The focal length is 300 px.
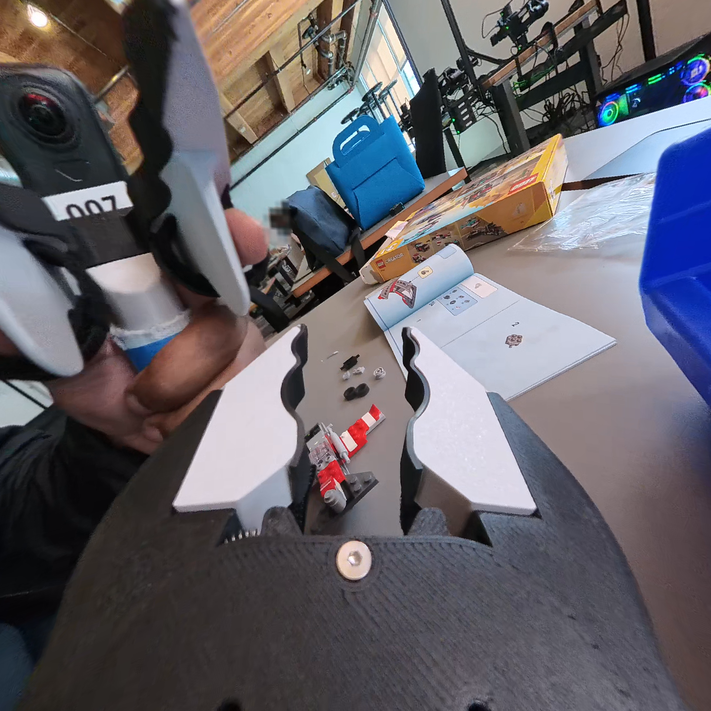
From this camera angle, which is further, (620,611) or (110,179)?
(110,179)

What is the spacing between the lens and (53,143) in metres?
0.142

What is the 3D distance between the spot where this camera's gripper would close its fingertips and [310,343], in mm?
375

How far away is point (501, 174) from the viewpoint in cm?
44.1

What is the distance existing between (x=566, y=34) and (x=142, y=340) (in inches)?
131.37

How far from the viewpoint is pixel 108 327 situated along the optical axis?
11.6cm

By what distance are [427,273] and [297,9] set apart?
511.7 cm

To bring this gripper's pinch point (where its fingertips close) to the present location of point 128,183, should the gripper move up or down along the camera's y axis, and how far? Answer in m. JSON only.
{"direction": "up", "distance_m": 0.047}

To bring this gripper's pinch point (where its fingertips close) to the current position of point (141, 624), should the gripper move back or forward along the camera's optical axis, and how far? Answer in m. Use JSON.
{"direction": "back", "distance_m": 0.110}

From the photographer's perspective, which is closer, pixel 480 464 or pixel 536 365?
pixel 480 464

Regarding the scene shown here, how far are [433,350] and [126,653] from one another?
0.343 feet

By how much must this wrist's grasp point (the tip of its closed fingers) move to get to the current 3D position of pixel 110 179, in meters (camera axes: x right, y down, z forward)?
(-0.129, -0.079, 0.006)

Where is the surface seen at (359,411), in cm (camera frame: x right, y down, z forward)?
(0.4, 5.3, 28.1)

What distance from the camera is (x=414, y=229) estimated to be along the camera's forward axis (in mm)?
497

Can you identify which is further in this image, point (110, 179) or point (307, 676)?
point (110, 179)

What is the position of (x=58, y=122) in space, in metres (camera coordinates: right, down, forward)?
(-0.140, -0.110, 0.141)

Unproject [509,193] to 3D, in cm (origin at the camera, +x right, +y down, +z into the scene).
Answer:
(18.5, -19.4, 35.7)

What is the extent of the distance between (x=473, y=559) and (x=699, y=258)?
0.158 m

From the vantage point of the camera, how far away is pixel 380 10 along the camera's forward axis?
4653 mm

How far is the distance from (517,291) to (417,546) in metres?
0.283

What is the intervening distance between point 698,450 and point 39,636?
1.357 feet

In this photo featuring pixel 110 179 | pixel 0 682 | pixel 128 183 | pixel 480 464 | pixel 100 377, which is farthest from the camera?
pixel 0 682

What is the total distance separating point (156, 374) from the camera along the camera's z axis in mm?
115

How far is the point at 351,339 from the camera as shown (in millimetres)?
426

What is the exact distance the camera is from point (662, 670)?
0.143ft

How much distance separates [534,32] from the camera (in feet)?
7.966

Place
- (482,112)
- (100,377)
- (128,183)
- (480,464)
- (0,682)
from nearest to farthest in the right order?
(480,464), (128,183), (100,377), (0,682), (482,112)
